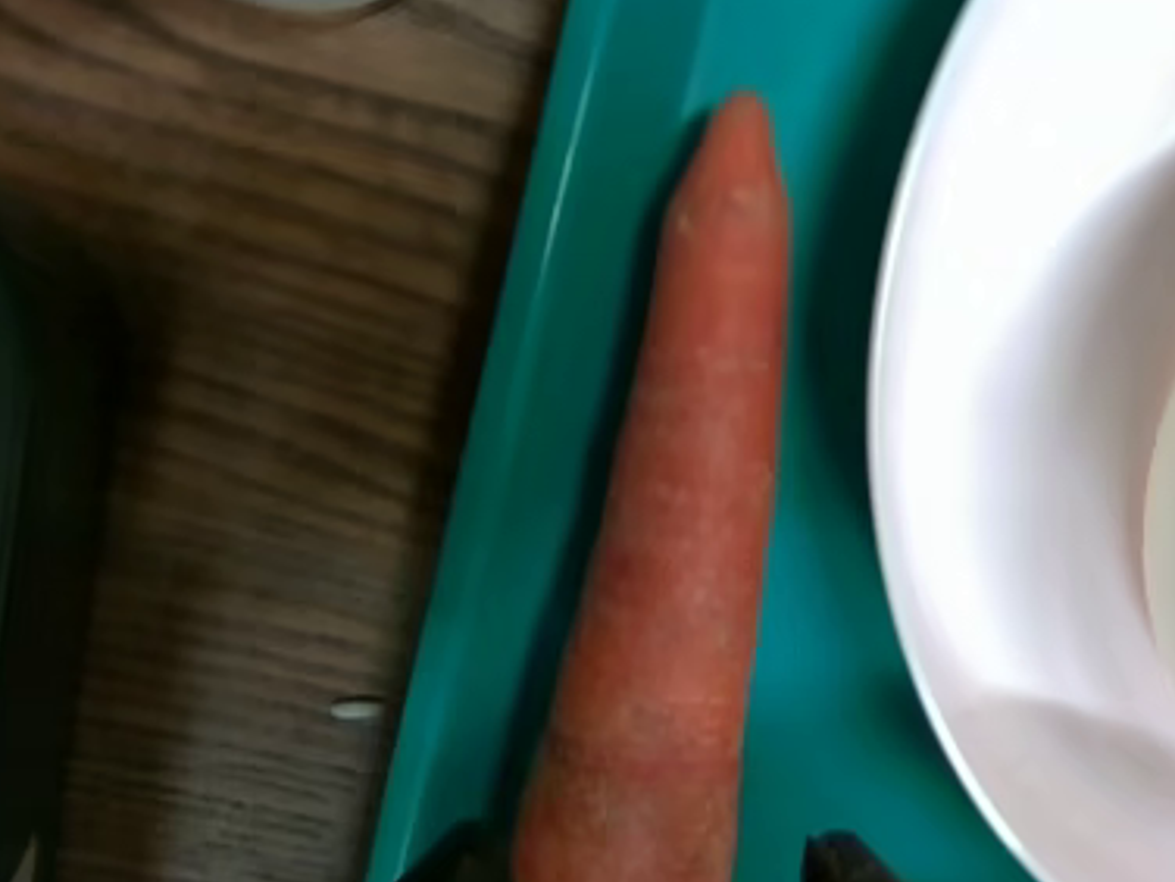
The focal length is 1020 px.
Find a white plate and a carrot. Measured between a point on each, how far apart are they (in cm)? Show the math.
White plate: at (1173, 86), depth: about 13.1 cm
Carrot: at (632, 795), depth: about 12.0 cm
Gap across the image: about 11.3 cm
Depth gap = 13.1 - 12.0 = 1.1 cm
Distance = sqrt(gap across the image^2 + depth gap^2) = sqrt(11.3^2 + 1.1^2) = 11.4 cm
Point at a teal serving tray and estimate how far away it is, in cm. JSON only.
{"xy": [798, 23], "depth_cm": 12.9}
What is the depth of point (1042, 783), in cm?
13.9
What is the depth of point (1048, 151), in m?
0.128
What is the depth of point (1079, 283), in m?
0.135
